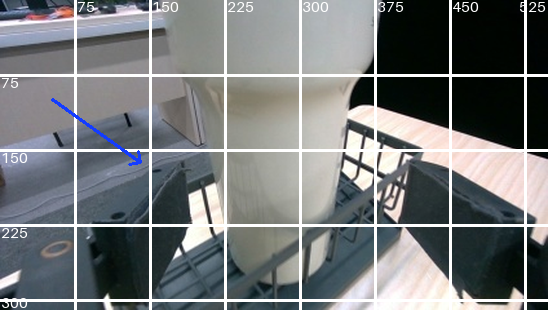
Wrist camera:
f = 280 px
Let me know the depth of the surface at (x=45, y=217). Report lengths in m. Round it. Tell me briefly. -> Approximately 1.2 m.
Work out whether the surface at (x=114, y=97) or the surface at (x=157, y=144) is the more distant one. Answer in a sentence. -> The surface at (x=157, y=144) is the farther one.
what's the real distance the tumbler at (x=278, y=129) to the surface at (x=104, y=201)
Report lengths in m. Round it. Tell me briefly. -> About 1.4 m.
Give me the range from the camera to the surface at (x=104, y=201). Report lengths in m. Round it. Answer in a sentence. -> Its depth is about 1.3 m.
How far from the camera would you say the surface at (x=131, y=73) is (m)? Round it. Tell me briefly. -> Around 1.3 m.
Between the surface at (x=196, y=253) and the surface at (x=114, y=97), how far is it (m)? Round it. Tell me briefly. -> Best guess: 1.3 m.
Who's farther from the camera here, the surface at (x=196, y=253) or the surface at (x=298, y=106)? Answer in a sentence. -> The surface at (x=196, y=253) is further.
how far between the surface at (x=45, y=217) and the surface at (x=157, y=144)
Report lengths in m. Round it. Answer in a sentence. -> It's about 0.7 m.
